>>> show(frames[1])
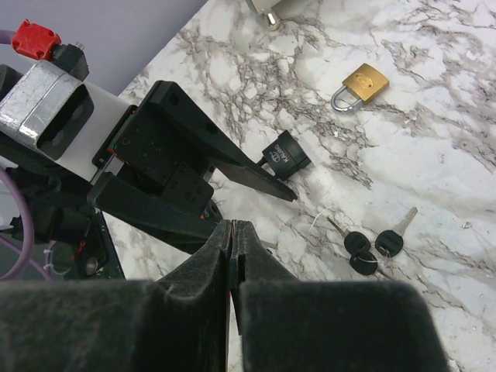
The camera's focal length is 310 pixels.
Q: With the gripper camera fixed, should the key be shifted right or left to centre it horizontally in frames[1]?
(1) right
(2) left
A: 2
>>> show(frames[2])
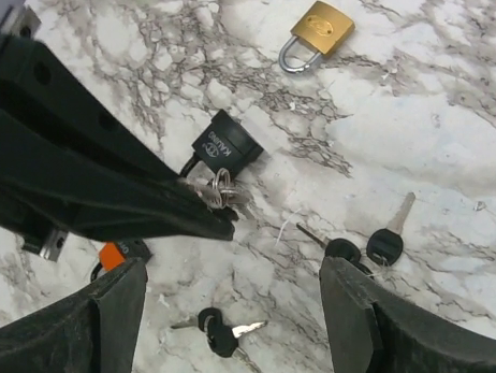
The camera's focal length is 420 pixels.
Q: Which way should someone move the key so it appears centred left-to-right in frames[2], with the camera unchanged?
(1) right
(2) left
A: 2
